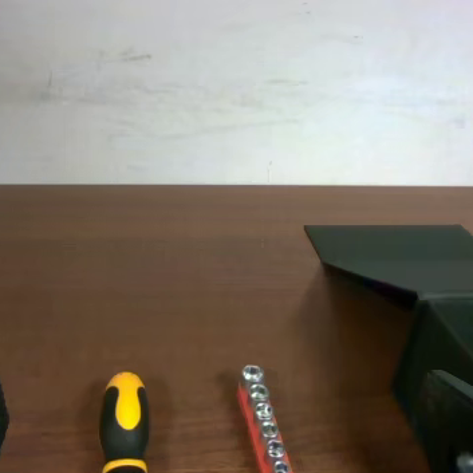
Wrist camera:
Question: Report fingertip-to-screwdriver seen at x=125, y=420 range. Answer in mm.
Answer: 177 mm

